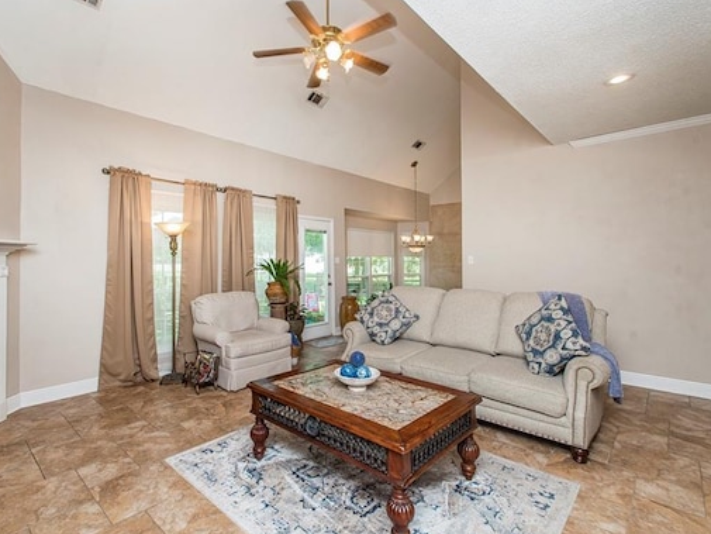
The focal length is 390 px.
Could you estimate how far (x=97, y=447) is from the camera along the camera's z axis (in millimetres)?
2618

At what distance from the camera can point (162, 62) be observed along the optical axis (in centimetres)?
363

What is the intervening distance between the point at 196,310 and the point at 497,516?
3238 millimetres

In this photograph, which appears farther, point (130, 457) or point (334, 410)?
point (130, 457)

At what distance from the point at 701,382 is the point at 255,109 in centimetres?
541

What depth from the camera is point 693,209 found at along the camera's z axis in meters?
3.91

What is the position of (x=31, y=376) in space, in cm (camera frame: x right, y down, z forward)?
(-289, 98, 332)

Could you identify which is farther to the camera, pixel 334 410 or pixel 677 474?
pixel 677 474

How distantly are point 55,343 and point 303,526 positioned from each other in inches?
118

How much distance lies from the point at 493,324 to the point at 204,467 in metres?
2.48

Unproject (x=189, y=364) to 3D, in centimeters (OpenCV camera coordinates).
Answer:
(-169, 98, 388)

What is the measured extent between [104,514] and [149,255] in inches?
106

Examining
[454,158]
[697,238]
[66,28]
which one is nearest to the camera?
[66,28]

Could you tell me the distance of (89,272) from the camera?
12.1ft

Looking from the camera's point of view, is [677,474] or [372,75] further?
[372,75]

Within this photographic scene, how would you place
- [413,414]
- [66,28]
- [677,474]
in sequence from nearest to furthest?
1. [413,414]
2. [677,474]
3. [66,28]

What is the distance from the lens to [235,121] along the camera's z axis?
4644mm

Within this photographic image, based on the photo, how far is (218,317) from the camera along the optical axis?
4.14 meters

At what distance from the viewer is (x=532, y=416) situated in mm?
2736

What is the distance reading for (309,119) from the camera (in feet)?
17.1

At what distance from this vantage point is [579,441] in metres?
2.56

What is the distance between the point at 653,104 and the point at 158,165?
4749mm

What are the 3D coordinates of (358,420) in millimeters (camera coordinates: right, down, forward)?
(7, 771, 1998)
